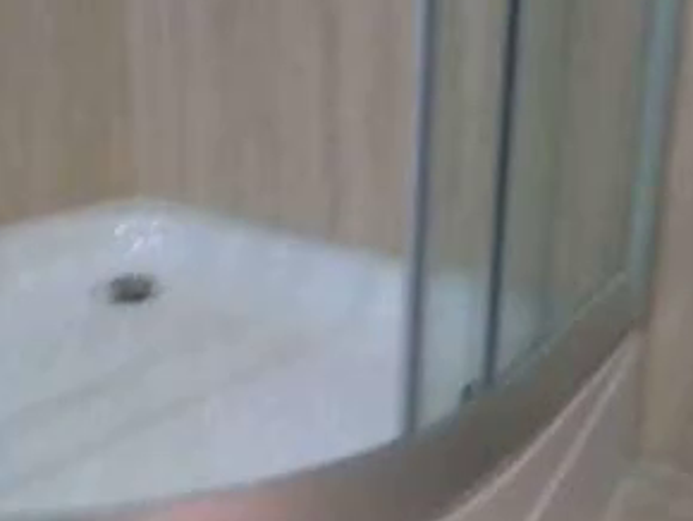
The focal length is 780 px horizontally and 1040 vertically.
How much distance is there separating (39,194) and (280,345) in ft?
1.617

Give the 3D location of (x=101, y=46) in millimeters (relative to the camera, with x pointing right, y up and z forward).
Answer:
(-394, 255, 1304)

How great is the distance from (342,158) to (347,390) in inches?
12.68

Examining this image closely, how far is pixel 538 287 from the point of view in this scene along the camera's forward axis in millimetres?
710

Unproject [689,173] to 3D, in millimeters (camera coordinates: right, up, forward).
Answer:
(391, 73, 883)

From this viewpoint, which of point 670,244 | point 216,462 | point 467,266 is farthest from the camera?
point 670,244

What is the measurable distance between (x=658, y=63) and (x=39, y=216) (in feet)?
2.991

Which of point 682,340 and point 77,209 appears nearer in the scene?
point 682,340

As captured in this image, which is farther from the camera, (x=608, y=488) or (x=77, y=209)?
(x=77, y=209)

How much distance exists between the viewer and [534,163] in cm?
66.8

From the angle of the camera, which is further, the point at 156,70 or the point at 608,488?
the point at 156,70

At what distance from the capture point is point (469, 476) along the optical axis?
0.635m

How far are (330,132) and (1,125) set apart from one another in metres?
0.488

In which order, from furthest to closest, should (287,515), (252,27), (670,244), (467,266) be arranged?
(252,27) → (670,244) → (467,266) → (287,515)

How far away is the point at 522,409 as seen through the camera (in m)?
0.699

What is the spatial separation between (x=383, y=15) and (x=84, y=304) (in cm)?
50.0

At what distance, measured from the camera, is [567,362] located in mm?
780

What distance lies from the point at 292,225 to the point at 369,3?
269 mm

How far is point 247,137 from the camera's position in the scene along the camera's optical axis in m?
1.203

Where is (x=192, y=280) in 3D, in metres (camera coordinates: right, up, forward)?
(-0.226, -0.025, 1.162)

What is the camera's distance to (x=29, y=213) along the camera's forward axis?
48.51 inches

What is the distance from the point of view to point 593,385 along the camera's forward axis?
2.777 feet

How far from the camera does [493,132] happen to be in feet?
1.998
